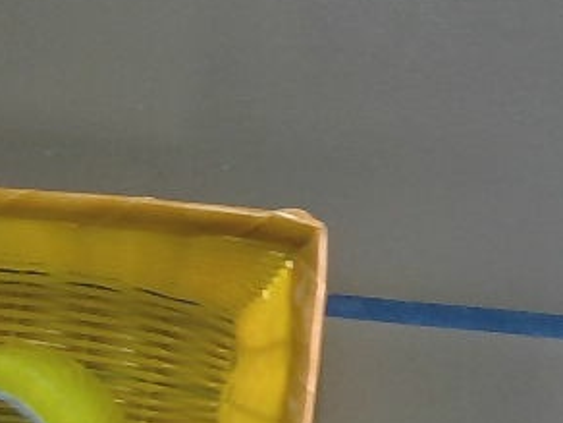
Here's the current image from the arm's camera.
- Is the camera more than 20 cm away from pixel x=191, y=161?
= yes
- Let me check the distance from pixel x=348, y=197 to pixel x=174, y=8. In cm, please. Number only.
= 11.8
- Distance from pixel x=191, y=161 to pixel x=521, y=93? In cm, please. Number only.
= 14.9
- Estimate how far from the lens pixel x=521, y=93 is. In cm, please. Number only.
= 38.9
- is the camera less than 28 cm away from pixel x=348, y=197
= no
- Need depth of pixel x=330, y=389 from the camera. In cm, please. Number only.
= 38.1
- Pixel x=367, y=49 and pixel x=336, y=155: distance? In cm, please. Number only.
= 5.0
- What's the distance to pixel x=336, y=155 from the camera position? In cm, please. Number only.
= 39.4
